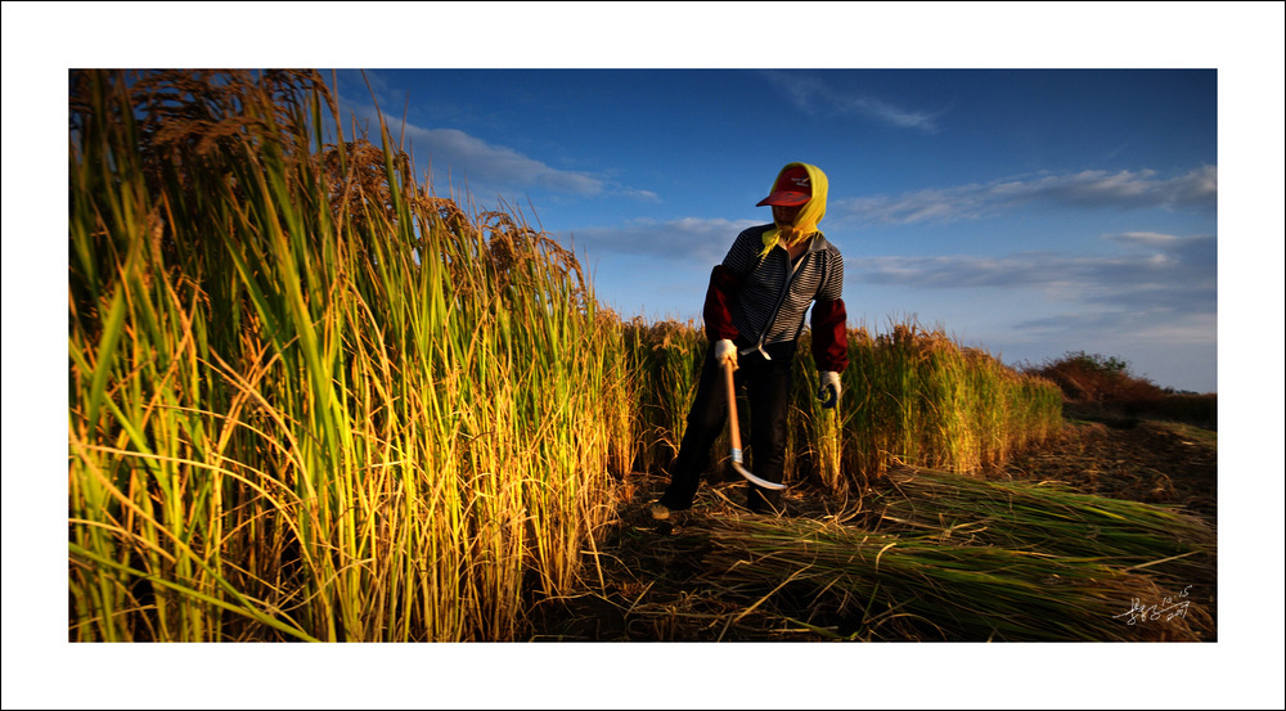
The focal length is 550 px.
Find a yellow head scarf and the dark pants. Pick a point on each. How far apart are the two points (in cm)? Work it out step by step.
Yellow head scarf: at (805, 214), depth ≈ 232.2 cm
Dark pants: at (715, 415), depth ≈ 248.0 cm
Gap in the image plane ≈ 94.0 cm
Depth gap = 248.0 - 232.2 = 15.8 cm
Straight-line distance = √(gap in the image plane² + depth gap²) = √(94.0² + 15.8²) = 95.3 cm
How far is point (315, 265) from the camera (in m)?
1.341
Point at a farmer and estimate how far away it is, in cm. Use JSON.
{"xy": [767, 336], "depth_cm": 243.0}
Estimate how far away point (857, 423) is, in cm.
354.7
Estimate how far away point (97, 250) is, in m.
1.225
